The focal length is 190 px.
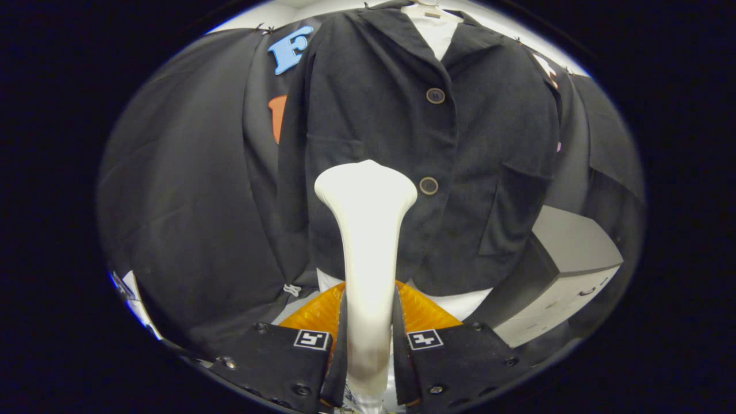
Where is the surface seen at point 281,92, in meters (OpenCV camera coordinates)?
(-0.360, -0.525, 0.512)

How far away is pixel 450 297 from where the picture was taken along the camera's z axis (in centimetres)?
24.7

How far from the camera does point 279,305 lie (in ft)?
2.974

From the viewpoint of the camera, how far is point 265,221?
766mm

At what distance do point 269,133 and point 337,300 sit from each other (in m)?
0.749

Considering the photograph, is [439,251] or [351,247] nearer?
[351,247]

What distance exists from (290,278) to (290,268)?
0.091m

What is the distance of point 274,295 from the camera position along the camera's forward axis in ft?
2.864

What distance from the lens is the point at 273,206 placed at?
0.752 metres

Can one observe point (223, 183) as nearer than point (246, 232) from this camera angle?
Yes

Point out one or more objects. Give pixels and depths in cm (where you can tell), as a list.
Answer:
- dark buttoned jacket (402,144): 18.0 cm
- white garment steamer (368,229): 12.1 cm
- grey-topped white cabinet (567,271)
- white hanger (428,12)

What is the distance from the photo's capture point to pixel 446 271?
227 millimetres

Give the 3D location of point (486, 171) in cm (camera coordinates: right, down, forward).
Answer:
(12.1, -4.6, 16.8)

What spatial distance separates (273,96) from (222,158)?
0.345 m

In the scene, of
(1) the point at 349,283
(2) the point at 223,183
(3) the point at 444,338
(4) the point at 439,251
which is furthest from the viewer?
(2) the point at 223,183

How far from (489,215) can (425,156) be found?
108mm

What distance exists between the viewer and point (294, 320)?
0.249ft

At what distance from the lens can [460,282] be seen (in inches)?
8.90
